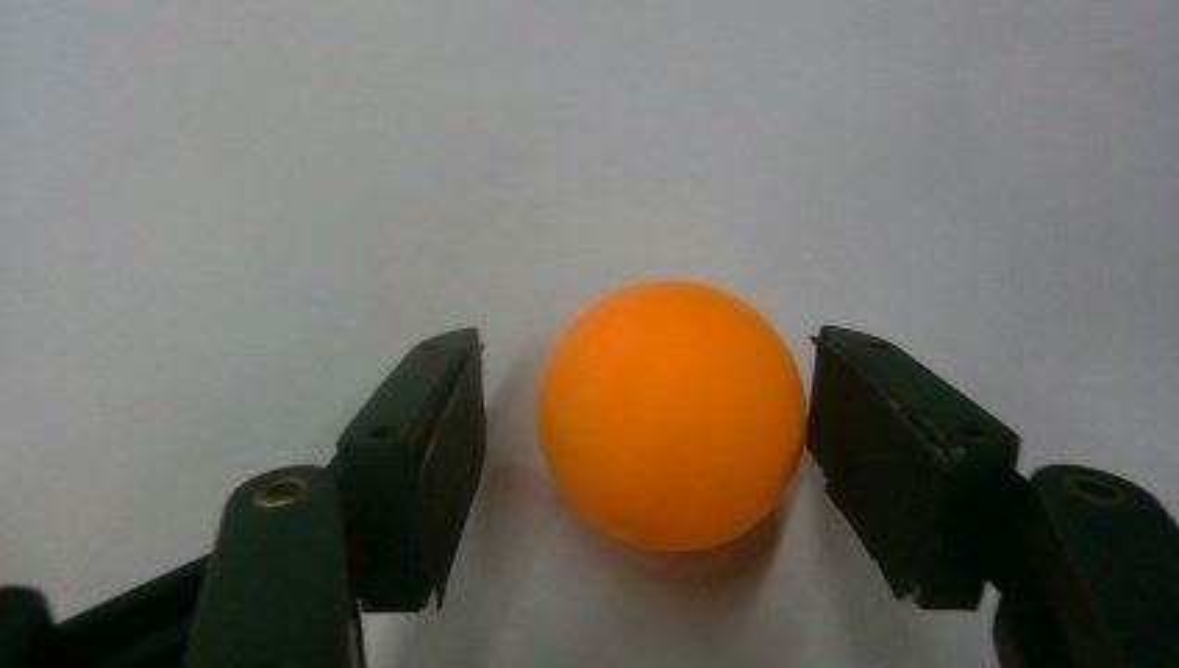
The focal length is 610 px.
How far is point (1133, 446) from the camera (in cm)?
11.7
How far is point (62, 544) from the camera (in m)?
0.10
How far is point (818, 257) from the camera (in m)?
0.14
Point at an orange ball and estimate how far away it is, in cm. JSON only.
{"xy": [674, 416], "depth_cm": 7.8}
